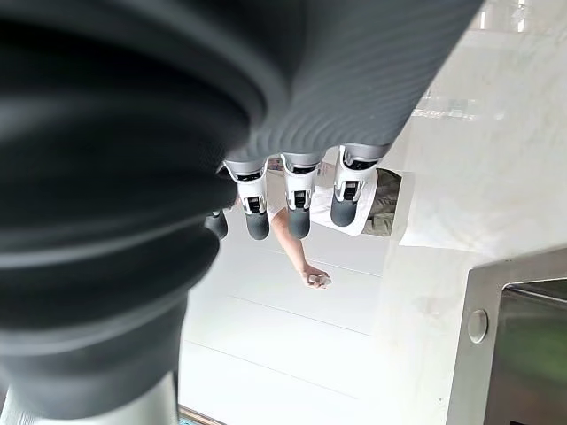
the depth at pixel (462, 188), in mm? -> ~439 millimetres.
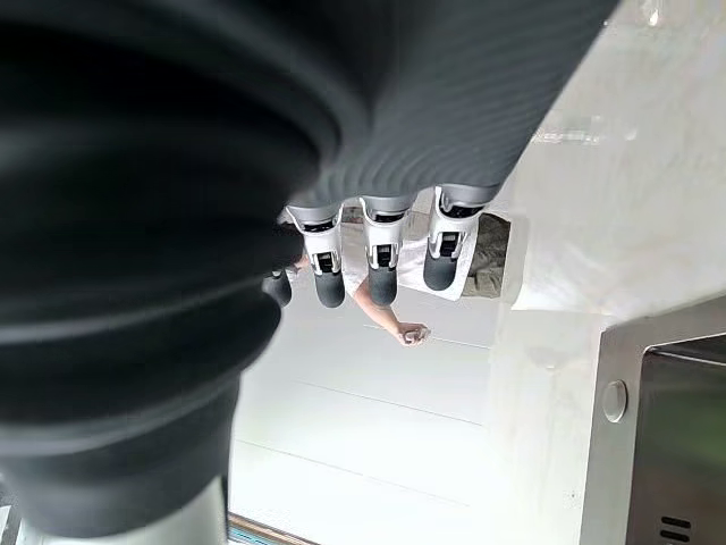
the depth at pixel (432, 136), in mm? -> ~83 millimetres.
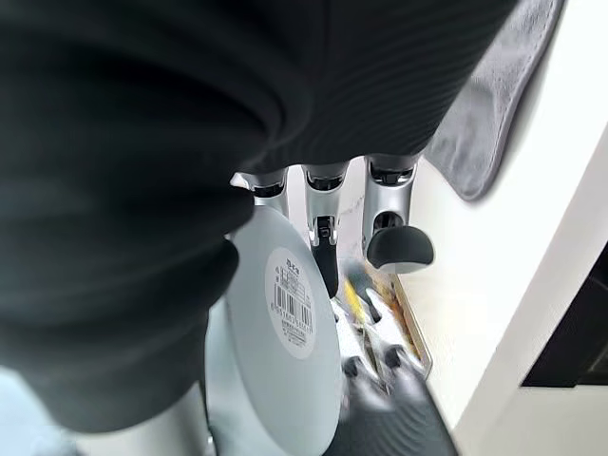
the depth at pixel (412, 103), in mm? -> ~75 millimetres.
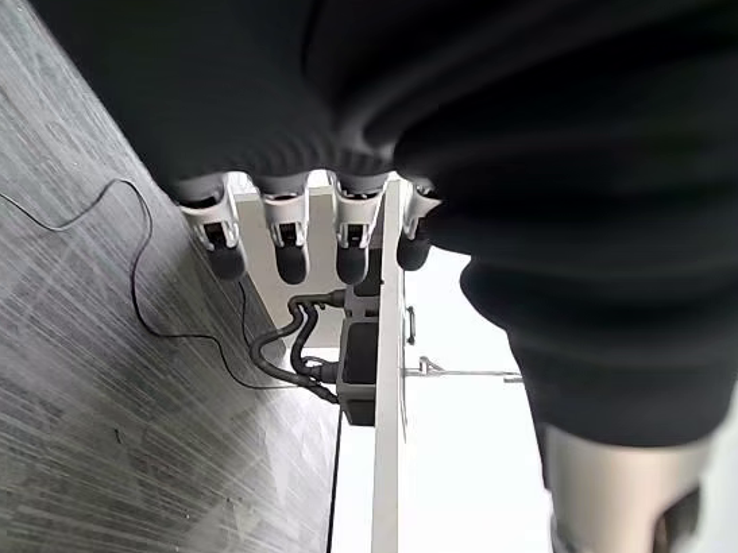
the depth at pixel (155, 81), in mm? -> ~75 millimetres.
